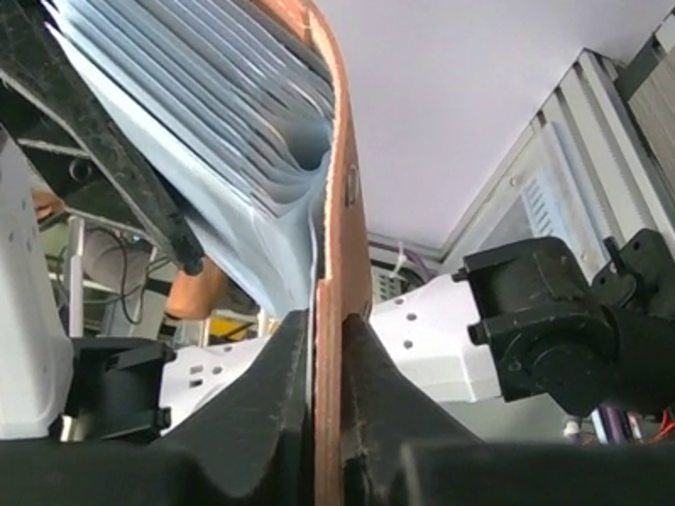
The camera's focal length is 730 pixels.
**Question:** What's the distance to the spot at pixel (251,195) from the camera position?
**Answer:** The camera is 13.0 cm from the spot at pixel (251,195).

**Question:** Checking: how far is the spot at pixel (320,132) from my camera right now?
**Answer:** That's 13.5 cm.

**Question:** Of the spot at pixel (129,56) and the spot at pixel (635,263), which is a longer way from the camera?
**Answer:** The spot at pixel (635,263), it's more distant.

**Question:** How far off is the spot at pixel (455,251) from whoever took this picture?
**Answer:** I'd say 80.2 cm.

